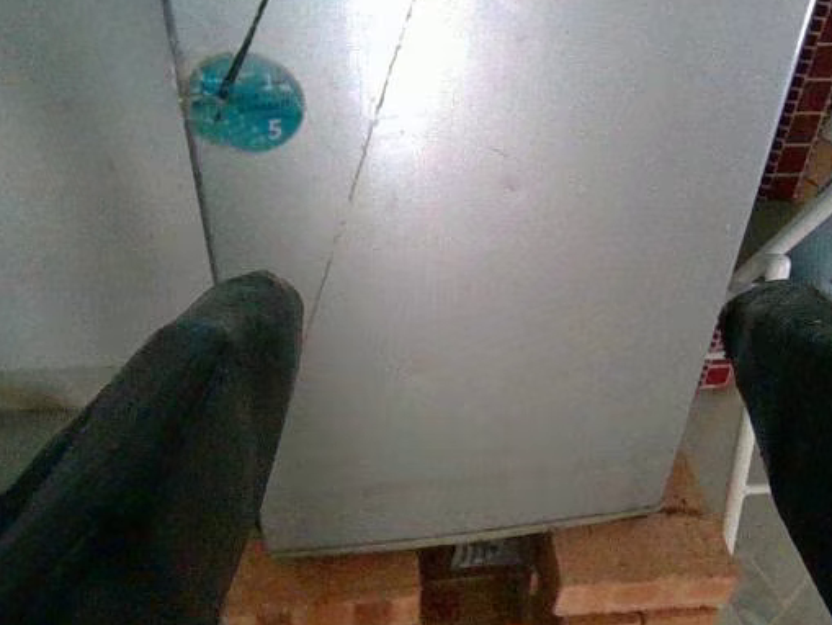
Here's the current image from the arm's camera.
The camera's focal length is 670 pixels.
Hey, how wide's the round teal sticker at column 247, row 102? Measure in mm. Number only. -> 77
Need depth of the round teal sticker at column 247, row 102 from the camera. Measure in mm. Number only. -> 462
